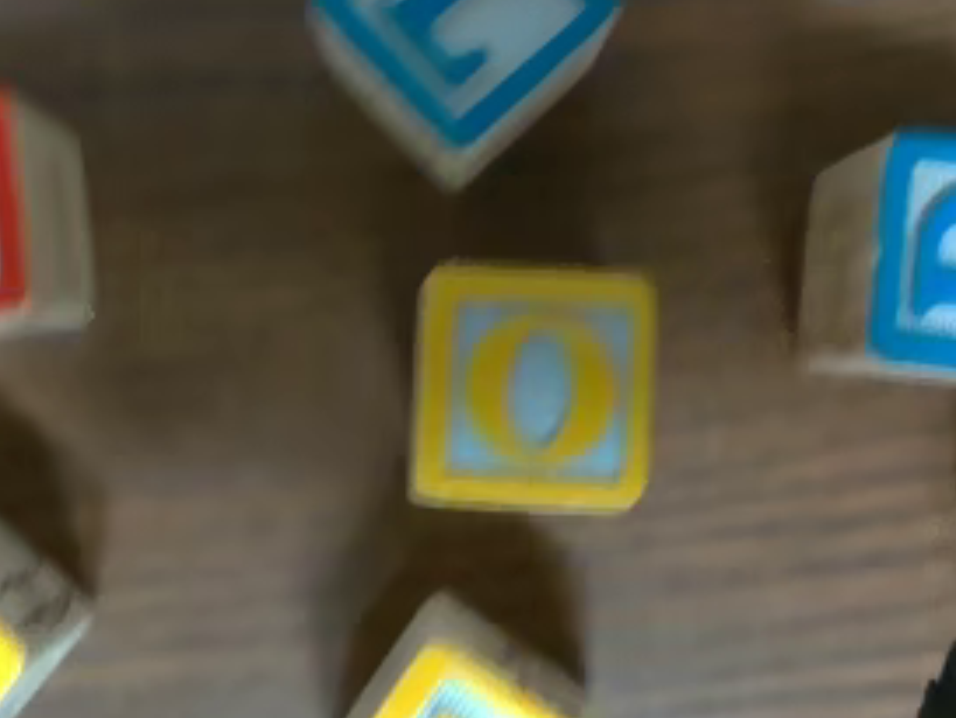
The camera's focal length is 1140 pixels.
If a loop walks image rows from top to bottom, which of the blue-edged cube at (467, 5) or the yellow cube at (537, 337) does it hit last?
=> the yellow cube
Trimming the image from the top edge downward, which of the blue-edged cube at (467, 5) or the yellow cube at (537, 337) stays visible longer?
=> the yellow cube
